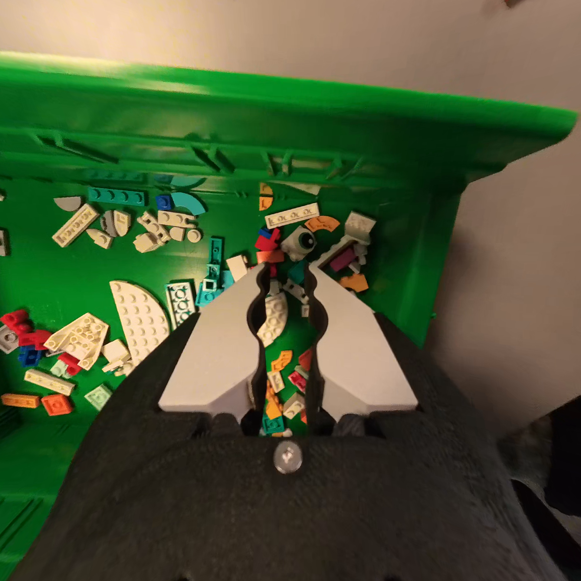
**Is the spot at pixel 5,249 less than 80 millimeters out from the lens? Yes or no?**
no

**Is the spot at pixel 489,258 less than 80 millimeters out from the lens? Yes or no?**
no

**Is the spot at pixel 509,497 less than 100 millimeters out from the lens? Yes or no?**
yes

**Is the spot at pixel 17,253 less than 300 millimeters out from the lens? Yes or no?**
yes

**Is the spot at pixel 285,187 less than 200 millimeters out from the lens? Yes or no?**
yes

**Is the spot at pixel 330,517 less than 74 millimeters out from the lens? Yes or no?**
yes

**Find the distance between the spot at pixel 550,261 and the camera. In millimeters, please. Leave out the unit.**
165

